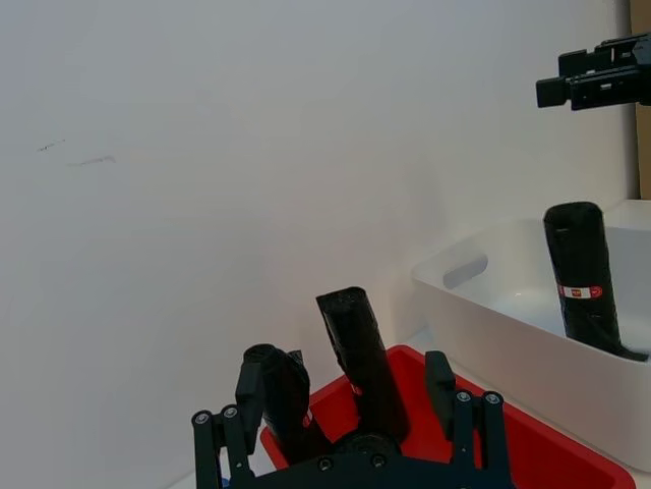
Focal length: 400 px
Give me the depth of pixel (x=391, y=170). 51.6 cm.
Estimate, in the real 3D scene, the distance from pixel (x=131, y=416) to pixel (x=134, y=338). 8.4 cm.
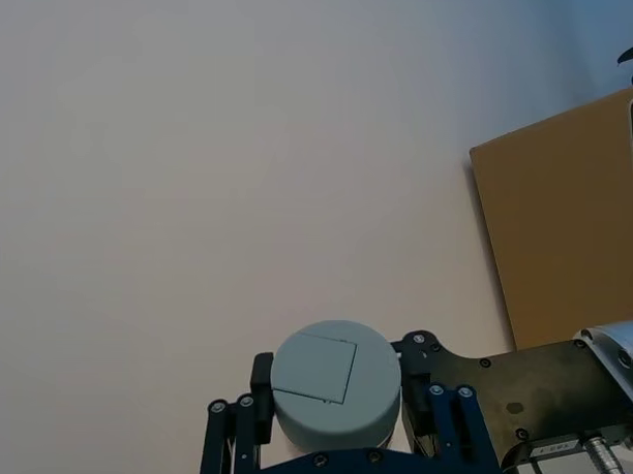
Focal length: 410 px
Give me the depth of pixel (x=116, y=446). 37.6 cm.
Estimate, in the real 3D scene, the distance from pixel (x=432, y=181) to pixel (x=116, y=446). 62.3 cm.
